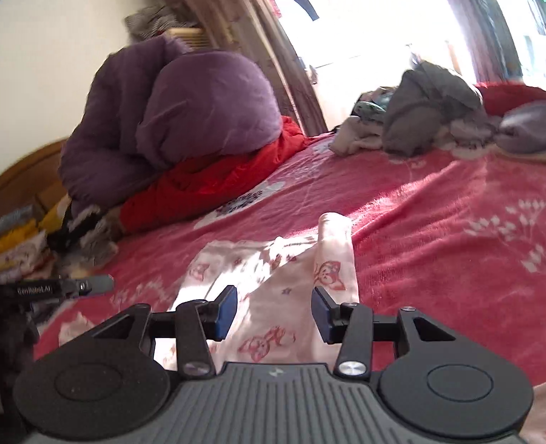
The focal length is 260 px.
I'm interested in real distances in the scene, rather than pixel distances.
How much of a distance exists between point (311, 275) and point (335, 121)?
3.36m

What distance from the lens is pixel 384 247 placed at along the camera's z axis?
0.28 m

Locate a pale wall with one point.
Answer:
(49, 59)

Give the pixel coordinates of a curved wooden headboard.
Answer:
(24,173)

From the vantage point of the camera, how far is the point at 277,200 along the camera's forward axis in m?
0.54

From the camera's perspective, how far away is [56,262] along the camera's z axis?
613 mm

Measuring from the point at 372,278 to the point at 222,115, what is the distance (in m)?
0.57

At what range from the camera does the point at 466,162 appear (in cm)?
37.3

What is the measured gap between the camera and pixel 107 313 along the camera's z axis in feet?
1.29

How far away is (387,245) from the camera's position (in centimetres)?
28.2

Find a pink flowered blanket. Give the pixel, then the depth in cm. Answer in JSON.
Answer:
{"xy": [438, 216], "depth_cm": 28.3}

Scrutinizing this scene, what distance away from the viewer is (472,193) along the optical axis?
0.29m

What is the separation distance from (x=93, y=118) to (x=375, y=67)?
10.580ft

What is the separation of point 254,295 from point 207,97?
1.795ft

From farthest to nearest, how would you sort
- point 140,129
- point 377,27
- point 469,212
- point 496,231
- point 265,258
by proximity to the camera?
1. point 377,27
2. point 140,129
3. point 265,258
4. point 469,212
5. point 496,231

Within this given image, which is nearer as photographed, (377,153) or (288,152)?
(377,153)

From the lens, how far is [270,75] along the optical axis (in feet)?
6.32

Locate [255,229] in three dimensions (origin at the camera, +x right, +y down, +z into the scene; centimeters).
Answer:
(-3.0, 1.4, 46.0)

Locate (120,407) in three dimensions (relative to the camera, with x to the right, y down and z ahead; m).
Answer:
(-0.032, 0.038, 0.038)

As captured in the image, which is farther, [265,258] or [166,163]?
[166,163]
